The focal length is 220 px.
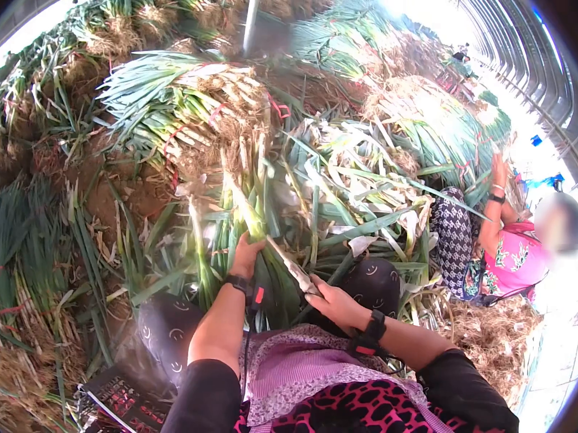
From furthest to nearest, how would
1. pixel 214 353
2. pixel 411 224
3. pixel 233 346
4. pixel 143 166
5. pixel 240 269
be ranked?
pixel 143 166 → pixel 411 224 → pixel 240 269 → pixel 233 346 → pixel 214 353

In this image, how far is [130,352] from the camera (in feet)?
1.83

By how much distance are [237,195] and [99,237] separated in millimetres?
633

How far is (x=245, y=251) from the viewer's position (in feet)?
1.66

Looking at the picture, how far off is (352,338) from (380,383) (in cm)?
14.0

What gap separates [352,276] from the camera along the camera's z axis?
19.17 inches

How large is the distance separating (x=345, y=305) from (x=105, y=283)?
0.85 meters

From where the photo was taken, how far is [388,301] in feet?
1.40

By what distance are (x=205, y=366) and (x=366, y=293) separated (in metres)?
0.35

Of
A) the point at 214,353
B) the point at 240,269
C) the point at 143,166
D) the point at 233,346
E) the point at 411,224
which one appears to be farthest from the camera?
the point at 143,166

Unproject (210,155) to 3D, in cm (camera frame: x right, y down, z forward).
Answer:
(-26.0, -21.0, 69.8)

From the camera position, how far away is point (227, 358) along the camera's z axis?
286 millimetres

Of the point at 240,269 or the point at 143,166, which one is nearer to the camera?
the point at 240,269

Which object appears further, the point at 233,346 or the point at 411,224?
the point at 411,224

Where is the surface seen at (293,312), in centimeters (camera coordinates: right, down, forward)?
(1.3, 23.6, 51.2)

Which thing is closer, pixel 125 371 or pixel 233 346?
pixel 233 346

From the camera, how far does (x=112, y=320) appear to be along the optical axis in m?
0.57

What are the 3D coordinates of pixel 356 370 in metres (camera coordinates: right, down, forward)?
(0.091, 0.194, 0.225)

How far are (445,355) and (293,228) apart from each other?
20.91 inches

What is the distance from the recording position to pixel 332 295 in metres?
0.40

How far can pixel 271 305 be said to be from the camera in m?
0.51

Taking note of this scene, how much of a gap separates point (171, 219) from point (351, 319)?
73.3cm

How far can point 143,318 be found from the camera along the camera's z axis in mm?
301
